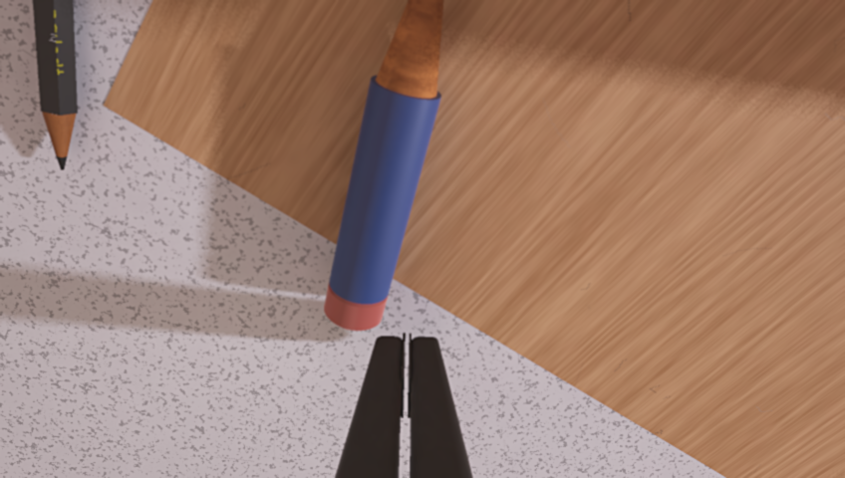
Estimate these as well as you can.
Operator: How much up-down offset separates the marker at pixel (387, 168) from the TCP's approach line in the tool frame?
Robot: 5.4 cm up
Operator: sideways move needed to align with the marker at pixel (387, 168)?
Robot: 0.3 cm to the left
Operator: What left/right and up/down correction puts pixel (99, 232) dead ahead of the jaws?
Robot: 7.6 cm to the left and 3.1 cm up
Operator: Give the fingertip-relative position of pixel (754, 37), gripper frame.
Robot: 7.5 cm to the right, 7.7 cm up and 1.1 cm forward
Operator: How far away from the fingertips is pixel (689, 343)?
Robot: 8.0 cm
